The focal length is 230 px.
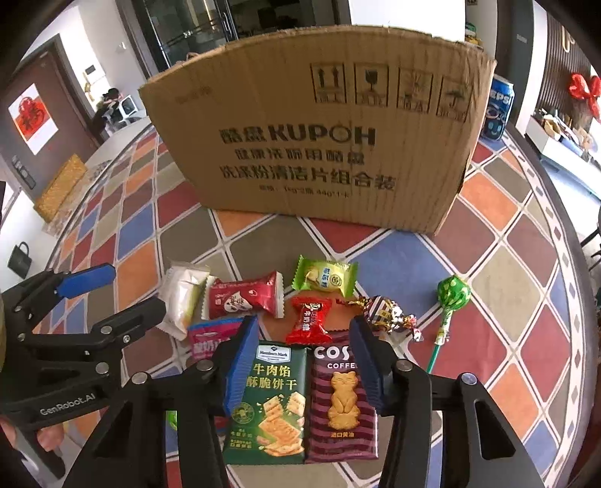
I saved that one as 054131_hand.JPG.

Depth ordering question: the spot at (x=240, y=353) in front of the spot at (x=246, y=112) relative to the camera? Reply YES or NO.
YES
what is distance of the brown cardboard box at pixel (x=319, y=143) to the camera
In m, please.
roughly 0.125 m
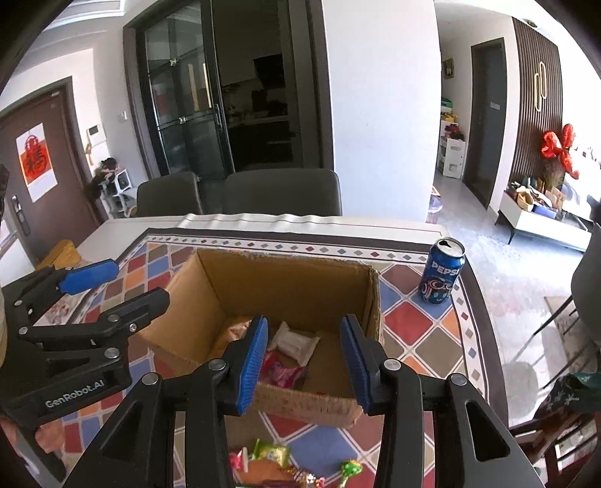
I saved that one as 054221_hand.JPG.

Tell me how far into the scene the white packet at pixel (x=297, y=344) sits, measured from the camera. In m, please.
roughly 0.294 m
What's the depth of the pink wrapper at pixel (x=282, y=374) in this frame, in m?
roughly 0.269 m
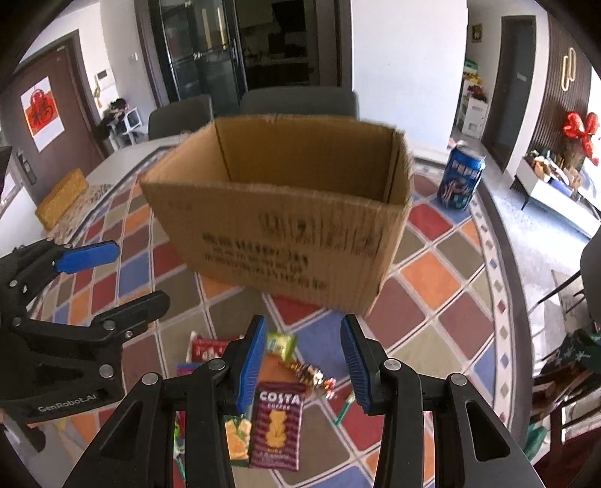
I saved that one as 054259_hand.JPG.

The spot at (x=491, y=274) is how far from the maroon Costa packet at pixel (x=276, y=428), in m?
roughly 0.327 m
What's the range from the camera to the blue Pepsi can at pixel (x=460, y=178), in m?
roughly 0.275 m
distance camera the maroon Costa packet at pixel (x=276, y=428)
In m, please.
roughly 0.164 m
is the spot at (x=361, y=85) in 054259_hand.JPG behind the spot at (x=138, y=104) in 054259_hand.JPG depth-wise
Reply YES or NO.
NO
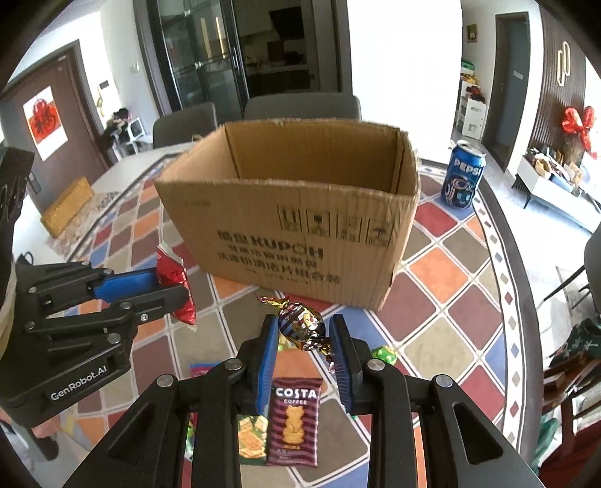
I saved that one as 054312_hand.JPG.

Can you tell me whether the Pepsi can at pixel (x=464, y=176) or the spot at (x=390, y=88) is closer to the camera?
the Pepsi can at pixel (x=464, y=176)
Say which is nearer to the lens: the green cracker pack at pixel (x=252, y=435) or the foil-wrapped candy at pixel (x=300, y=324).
the foil-wrapped candy
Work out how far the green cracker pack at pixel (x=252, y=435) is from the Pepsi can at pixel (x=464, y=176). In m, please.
roughly 0.425 m
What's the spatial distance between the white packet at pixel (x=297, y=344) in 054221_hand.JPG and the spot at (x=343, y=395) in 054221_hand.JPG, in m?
roughly 0.092 m
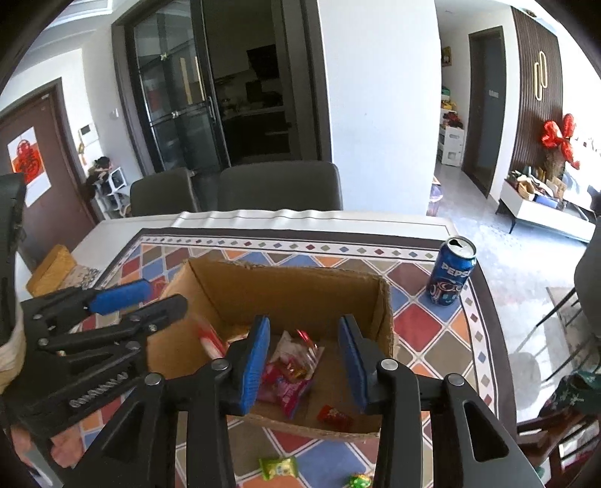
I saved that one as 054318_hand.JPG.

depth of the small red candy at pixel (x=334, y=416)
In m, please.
roughly 0.223 m
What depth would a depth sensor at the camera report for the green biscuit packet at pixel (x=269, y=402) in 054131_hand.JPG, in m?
roughly 0.113 m
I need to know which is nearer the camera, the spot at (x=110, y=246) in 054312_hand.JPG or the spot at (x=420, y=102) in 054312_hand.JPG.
the spot at (x=110, y=246) in 054312_hand.JPG
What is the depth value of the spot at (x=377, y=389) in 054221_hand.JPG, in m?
roughly 0.067 m
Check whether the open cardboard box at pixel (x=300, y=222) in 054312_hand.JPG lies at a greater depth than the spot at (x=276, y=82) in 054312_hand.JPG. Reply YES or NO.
NO
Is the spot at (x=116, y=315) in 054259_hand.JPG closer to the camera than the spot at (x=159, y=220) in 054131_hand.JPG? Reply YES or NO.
YES
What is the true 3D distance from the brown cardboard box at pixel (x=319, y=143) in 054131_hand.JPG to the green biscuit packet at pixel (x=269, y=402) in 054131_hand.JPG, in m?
roughly 0.154 m
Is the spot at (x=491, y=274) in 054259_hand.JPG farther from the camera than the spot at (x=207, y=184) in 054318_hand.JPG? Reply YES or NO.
NO
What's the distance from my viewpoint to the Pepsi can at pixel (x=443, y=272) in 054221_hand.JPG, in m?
roughly 0.308 m
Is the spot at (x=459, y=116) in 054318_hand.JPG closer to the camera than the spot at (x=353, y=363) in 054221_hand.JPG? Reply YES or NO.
NO
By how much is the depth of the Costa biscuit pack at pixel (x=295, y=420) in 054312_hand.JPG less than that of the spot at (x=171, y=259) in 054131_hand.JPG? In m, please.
0.037 m
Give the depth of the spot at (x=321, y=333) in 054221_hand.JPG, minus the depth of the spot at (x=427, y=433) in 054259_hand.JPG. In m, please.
0.174 m
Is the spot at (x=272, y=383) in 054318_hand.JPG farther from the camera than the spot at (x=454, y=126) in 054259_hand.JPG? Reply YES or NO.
NO
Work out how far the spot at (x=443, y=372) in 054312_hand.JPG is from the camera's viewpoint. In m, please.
roughly 0.183 m
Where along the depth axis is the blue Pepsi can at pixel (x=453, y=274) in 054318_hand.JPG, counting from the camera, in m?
roughly 0.281 m
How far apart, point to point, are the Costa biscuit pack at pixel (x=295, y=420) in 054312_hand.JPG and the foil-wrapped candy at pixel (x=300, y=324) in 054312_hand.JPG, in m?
roughly 0.122 m
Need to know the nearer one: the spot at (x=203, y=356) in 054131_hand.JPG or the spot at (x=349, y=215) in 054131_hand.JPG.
the spot at (x=203, y=356) in 054131_hand.JPG
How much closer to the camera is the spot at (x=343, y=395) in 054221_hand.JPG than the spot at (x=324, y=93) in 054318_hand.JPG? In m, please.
0.684 m
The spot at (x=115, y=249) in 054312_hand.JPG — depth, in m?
roughly 0.357 m
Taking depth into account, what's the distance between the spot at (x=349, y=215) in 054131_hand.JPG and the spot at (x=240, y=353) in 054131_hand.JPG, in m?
roughly 0.133 m
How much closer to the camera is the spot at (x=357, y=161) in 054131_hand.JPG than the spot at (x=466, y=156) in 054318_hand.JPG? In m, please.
2.230 m
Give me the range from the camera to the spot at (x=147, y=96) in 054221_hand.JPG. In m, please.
roughly 1.156 m
